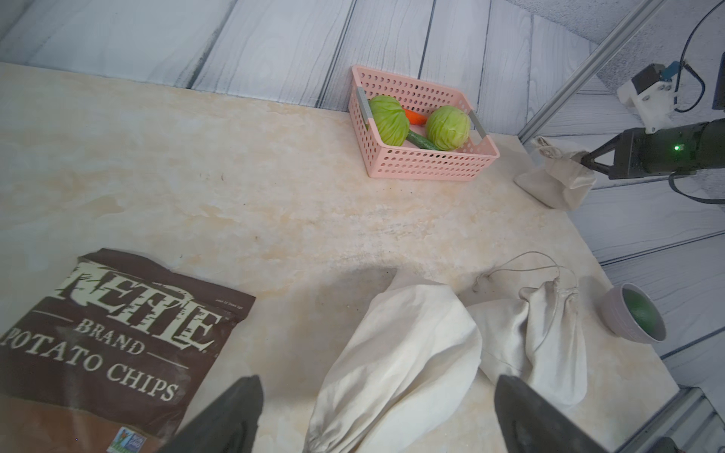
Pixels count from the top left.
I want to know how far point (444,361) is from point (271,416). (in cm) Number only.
19.0
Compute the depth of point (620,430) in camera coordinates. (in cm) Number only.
42.2
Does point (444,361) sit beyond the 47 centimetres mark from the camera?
no
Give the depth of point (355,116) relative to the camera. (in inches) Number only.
20.2
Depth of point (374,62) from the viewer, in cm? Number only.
50.2
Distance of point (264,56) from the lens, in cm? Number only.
42.5
